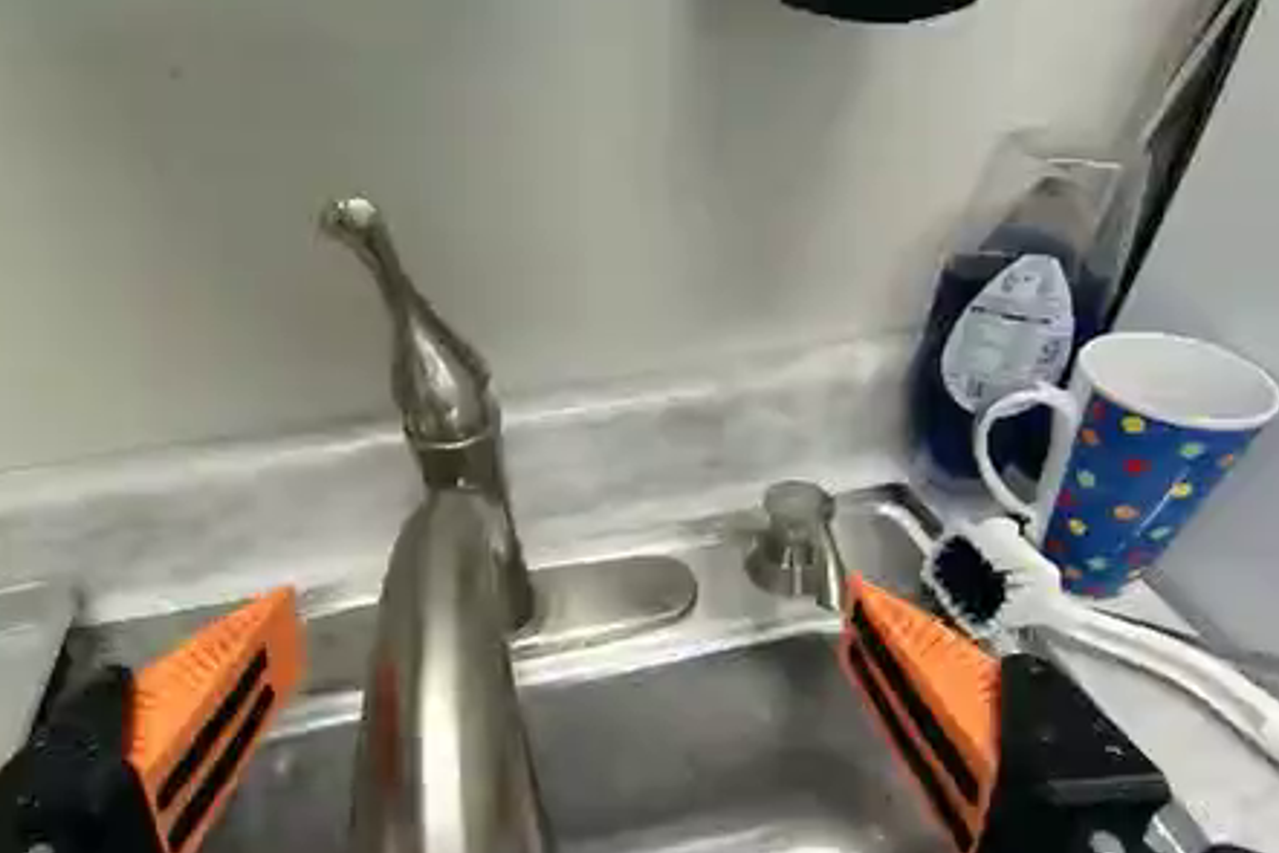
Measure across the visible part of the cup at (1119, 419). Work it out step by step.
True size: about 9.9 cm
Edge pixels: (1075, 363), (1193, 513)
Size in pixels = sqrt((1193 - 1075)^2 + (513 - 363)^2) = 191 px
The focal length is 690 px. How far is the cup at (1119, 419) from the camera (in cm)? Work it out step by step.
Depth = focal length * true size / size in pixels = 690 * 9.9 / 191 = 35.8 cm
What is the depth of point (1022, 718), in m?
0.119
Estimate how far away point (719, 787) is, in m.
0.472
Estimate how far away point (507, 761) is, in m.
0.172
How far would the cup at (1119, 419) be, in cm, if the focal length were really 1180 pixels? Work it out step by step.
Depth = focal length * true size / size in pixels = 1180 * 9.9 / 191 = 61.2 cm
